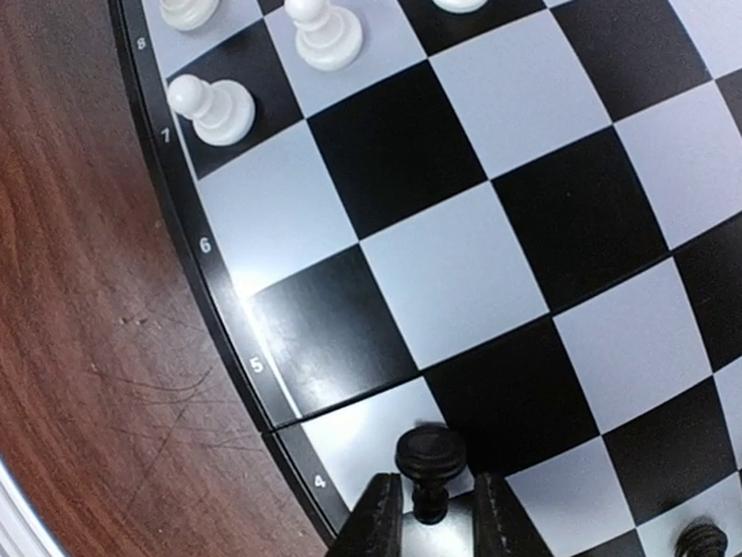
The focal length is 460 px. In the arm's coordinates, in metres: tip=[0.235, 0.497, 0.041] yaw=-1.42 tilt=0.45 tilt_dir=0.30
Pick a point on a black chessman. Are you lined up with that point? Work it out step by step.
Black chessman: at (430, 451)
Spot straight below the gripper: (437, 497)
Error right in the image ≈ -0.001 m
Error up in the image ≈ 0.012 m
Image right, in the arm's axes = (cos(yaw), sin(yaw)) = (cos(-1.42), sin(-1.42)) = (0.150, -0.989)
Image up, in the arm's axes = (-sin(yaw), cos(yaw)) = (0.989, 0.150)
Move = error right × image right + error up × image up = -0.001 × (0.150, -0.989) + 0.012 × (0.989, 0.150) = (0.012, 0.003) m
Target = tip + move = (0.235, 0.497) + (0.012, 0.003) = (0.247, 0.500) m
Distance to move = √(0.012² + 0.003²) = 0.012 m
Lined up (within 0.02 m)? 0.012 < 0.02, so yes
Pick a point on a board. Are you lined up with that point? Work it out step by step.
Board: at (554, 231)
Spot straight below the gripper: (437, 497)
Error right in the image ≈ 0.026 m
Error up in the image ≈ 0.059 m
Image right, in the arm's axes = (cos(yaw), sin(yaw)) = (cos(-1.42), sin(-1.42)) = (0.150, -0.989)
Image up, in the arm's axes = (-sin(yaw), cos(yaw)) = (0.989, 0.150)
Move = error right × image right + error up × image up = 0.026 × (0.150, -0.989) + 0.059 × (0.989, 0.150) = (0.062, -0.017) m
Target = tip + move = (0.235, 0.497) + (0.062, -0.017) = (0.297, 0.480) m
Distance to move = √(0.062² + (-0.017)²) = 0.064 m
Lined up (within 0.02 m)? 0.064 ≥ 0.02, so no
